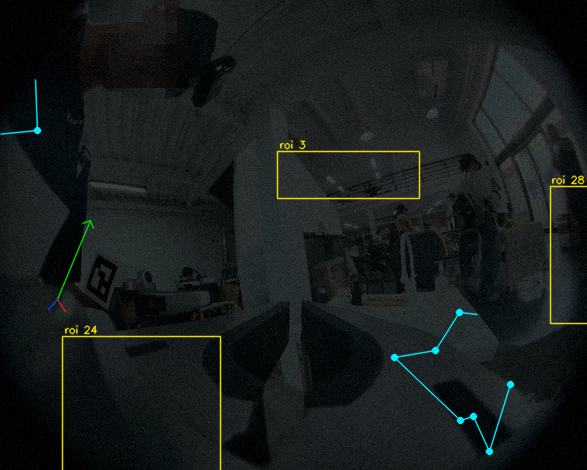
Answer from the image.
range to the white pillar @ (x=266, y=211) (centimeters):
101
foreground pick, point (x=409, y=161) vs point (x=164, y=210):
point (x=164, y=210)
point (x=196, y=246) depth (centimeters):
339
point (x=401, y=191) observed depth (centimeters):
447
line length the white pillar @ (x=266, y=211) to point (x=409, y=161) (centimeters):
641
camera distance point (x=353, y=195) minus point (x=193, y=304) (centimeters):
570
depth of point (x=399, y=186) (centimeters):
466
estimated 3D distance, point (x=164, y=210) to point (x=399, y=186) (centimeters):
791
